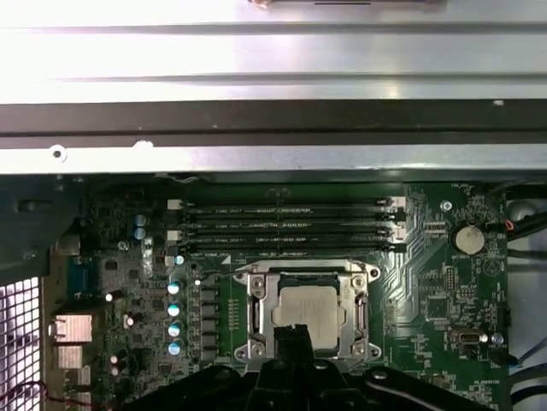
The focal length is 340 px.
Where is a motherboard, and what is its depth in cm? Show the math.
Position in the image: (186, 271)
Edges: (66, 289), (505, 296)
Apparent size = √((505 - 66)² + (296 - 289)²) = 439 px
Real size ≈ 30.5 cm
Depth = focal length · real size / apparent size = 340 · 30.5 / 439 = 23.6 cm
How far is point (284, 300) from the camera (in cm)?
22.9
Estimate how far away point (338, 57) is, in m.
0.262
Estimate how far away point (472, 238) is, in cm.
23.3
